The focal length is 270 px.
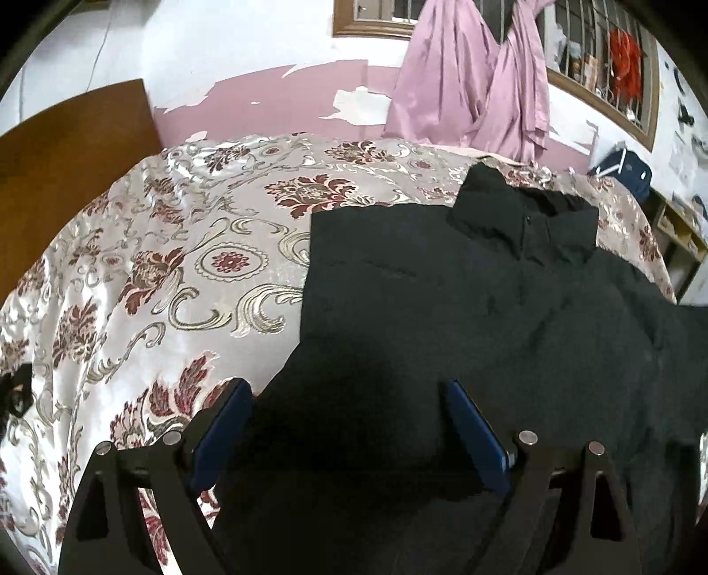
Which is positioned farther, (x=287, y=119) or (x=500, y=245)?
(x=287, y=119)

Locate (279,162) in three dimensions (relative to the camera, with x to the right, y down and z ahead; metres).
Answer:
(-0.186, -0.388, 0.636)

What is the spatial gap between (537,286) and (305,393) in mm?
234

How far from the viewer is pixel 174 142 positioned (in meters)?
0.930

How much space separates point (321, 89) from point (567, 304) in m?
1.086

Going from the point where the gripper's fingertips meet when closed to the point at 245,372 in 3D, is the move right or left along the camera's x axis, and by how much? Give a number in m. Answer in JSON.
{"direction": "left", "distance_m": 0.071}

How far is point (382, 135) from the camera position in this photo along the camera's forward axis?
0.927 meters

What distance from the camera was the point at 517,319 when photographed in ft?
0.631

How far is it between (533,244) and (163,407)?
1.299ft

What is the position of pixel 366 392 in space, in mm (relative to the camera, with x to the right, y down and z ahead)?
(10, 51, 161)

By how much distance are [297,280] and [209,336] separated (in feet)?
0.319

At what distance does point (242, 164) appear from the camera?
690mm

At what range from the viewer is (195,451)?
0.067 metres

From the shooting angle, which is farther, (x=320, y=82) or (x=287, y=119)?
(x=287, y=119)

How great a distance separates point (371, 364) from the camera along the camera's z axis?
0.564 feet

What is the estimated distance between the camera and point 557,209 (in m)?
0.273

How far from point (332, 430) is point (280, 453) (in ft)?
0.110

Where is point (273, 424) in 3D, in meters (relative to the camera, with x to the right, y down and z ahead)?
(-0.045, 0.069, 0.148)

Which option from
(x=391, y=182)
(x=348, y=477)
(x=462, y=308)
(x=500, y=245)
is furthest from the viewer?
(x=391, y=182)

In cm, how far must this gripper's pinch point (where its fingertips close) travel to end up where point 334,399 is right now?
3.4

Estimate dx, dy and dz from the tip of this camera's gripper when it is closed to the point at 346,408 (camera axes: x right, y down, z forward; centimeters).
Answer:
(-0.1, 2.4, 2.3)

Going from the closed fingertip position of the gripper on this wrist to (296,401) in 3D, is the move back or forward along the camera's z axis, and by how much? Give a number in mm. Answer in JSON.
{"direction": "forward", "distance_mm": 25}

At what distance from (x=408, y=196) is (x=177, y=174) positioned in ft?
2.643

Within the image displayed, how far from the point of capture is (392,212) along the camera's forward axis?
0.931 feet

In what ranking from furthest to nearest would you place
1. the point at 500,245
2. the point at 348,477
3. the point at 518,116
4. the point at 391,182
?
the point at 518,116, the point at 391,182, the point at 500,245, the point at 348,477

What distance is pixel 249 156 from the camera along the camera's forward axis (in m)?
0.701

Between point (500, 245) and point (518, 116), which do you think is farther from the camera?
point (518, 116)
